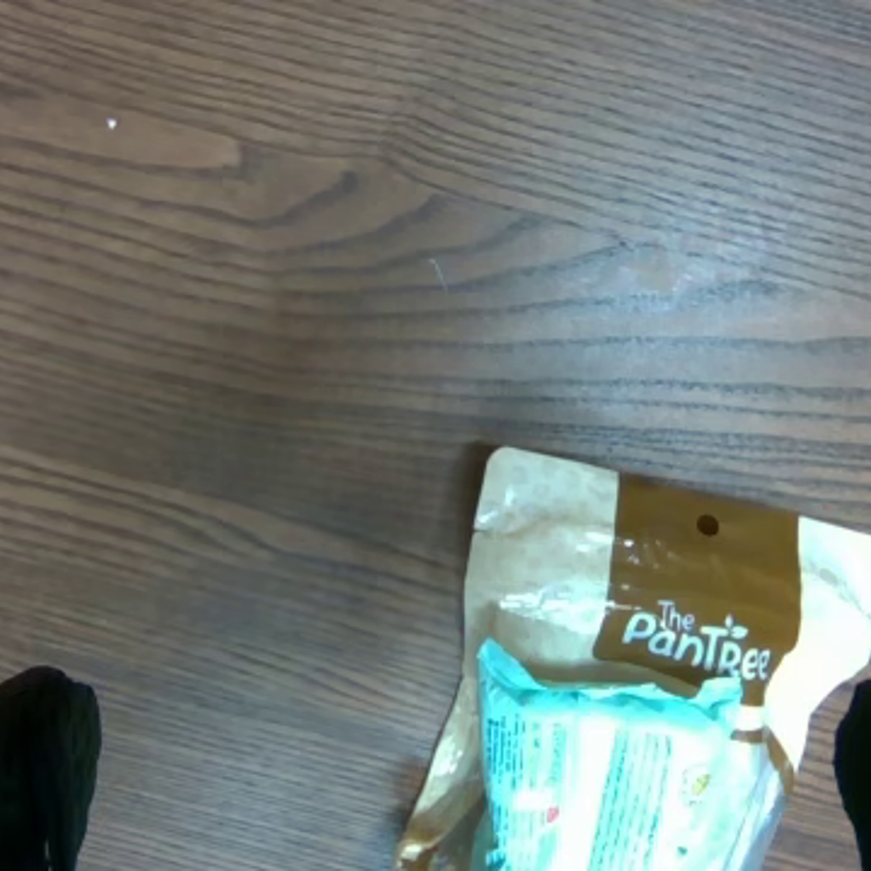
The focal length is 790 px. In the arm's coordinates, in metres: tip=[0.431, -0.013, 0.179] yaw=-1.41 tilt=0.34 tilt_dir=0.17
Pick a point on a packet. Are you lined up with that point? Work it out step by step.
Packet: pixel (656, 593)
Going straight down, the gripper lands at: (456, 470)
Offset right in the image ~ 0.063 m
Offset up in the image ~ -0.031 m
Image right, in the arm's axes = (cos(yaw), sin(yaw)) = (cos(-1.41), sin(-1.41)) = (0.160, -0.987)
Image up, in the arm's axes = (-sin(yaw), cos(yaw)) = (0.987, 0.160)
Move = offset right * image right + offset up * image up = 0.063 * (0.160, -0.987) + (-0.031) * (0.987, 0.160) = (-0.021, -0.067) m
Goal = tip + move = (0.431, -0.013) + (-0.021, -0.067) = (0.410, -0.080) m
Length of the move = sqrt((-0.021)**2 + (-0.067)**2) = 0.070 m
Lined up (within 0.02 m)? 0.070 >= 0.02, so no
